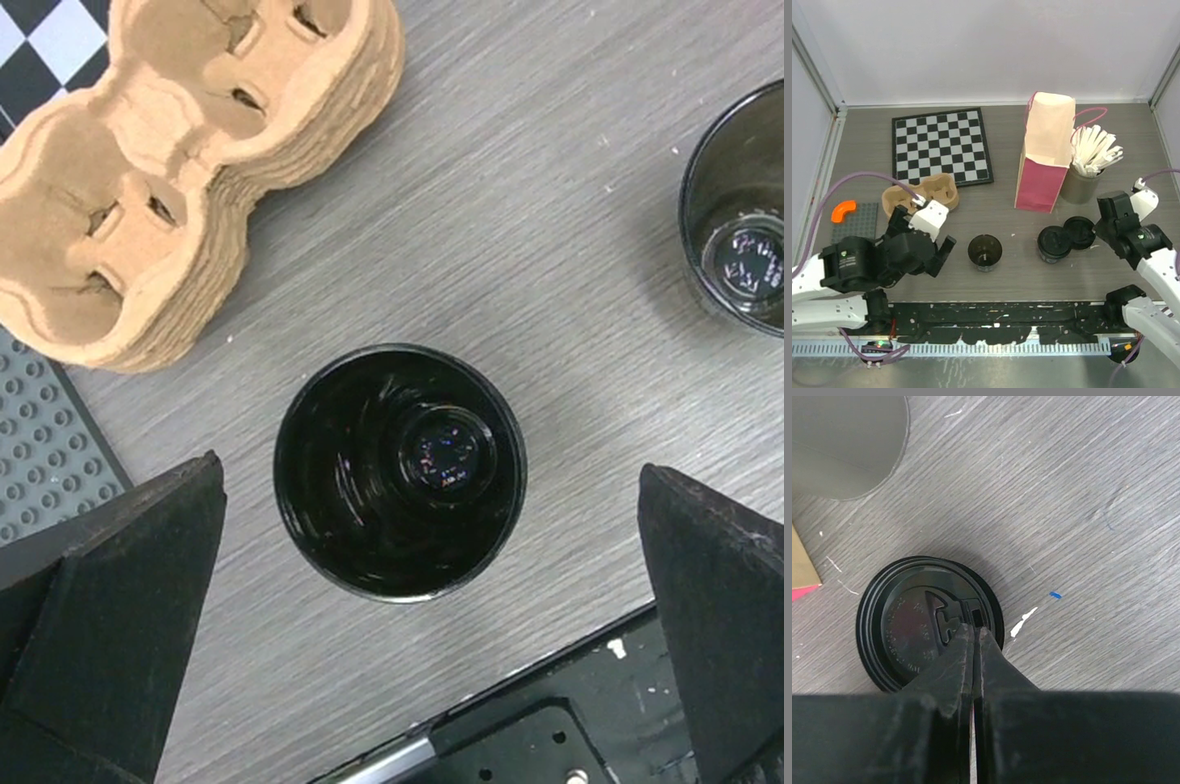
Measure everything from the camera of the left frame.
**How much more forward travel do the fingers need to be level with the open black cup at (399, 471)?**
around 0.102 m

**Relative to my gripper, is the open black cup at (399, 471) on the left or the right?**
left

